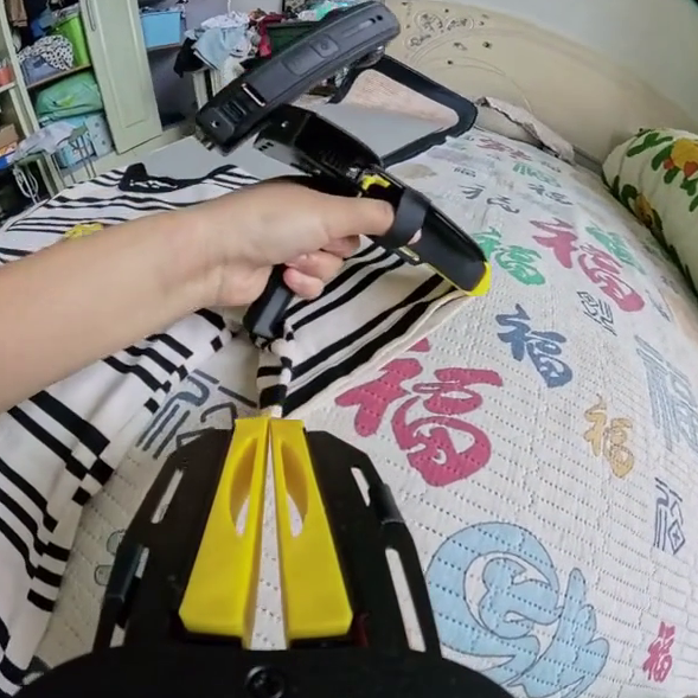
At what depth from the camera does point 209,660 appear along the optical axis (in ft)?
0.110

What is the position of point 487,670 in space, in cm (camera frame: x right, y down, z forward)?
(8.9, 16.2, 11.9)

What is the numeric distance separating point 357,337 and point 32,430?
0.255 meters

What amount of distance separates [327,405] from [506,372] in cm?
14.9

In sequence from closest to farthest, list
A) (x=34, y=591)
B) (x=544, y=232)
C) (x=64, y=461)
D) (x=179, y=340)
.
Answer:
(x=34, y=591) → (x=64, y=461) → (x=179, y=340) → (x=544, y=232)

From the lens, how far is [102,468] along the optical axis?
0.156 m

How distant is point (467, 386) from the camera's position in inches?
9.59

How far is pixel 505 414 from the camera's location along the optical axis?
232 mm

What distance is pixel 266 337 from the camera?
22.7cm

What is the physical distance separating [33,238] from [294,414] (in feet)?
1.571

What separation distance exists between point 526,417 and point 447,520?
0.107m

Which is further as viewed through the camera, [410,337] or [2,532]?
[410,337]

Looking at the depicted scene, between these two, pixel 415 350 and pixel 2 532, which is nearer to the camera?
pixel 2 532

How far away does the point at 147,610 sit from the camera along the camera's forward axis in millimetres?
42

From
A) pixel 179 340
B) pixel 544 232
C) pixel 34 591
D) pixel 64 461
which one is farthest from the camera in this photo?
pixel 544 232

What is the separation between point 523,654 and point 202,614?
0.194m

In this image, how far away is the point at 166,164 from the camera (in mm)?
516

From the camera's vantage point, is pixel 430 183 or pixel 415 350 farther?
pixel 430 183

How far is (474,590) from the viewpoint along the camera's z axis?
0.491 feet

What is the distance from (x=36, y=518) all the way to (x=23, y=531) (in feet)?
0.044

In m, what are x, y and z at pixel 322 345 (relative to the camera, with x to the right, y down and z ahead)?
(-0.019, -0.003, 0.252)

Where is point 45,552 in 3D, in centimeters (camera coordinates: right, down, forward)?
(-17.3, 11.0, 11.2)

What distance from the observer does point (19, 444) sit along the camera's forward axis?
150 millimetres
